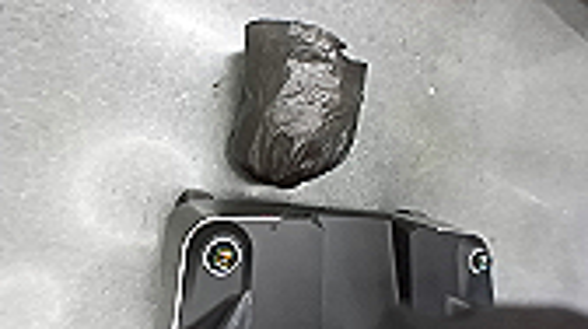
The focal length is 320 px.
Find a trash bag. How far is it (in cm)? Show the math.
Location: (295, 113)
Edges: (285, 187), (310, 24)
Apparent size = sqrt((310 - 285)**2 + (187 - 24)**2) = 165 px
Real size ~ 33.1 cm
Depth = focal length * real size / apparent size = 320 * 33.1 / 165 = 64.2 cm
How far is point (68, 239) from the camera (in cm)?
66.3
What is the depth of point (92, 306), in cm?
67.4
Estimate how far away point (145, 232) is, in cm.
70.8
